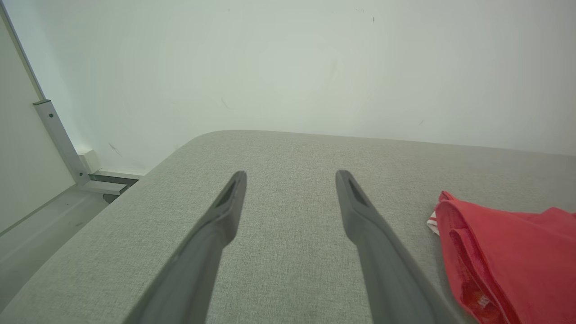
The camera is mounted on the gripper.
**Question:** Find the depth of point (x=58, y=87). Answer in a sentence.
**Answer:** Point (x=58, y=87) sits about 72.1 centimetres away.

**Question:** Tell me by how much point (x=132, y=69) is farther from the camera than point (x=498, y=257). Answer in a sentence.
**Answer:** Point (x=132, y=69) is 47.1 centimetres farther back.

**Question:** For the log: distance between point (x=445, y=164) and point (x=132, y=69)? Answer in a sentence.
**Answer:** I get 85.7 centimetres.

